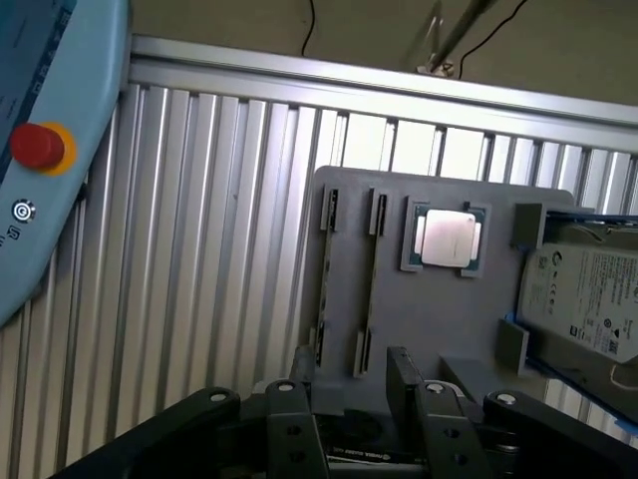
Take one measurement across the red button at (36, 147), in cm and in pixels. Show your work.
True size ≈ 2.9 cm
Endpoints: (31, 167), (42, 126)
Size in pixels = √((42 − 31)² + (167 − 126)²) = 42 px
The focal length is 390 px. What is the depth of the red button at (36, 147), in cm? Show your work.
Distance from the camera = focal length × true size ÷ size in pixels = 390 × 2.9 ÷ 42 = 26.9 cm
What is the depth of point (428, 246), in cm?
30.1
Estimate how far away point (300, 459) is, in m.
0.08
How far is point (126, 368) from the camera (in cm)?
33.2
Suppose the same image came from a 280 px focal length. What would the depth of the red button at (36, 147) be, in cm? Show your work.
Distance from the camera = focal length × true size ÷ size in pixels = 280 × 2.9 ÷ 42 = 19.3 cm
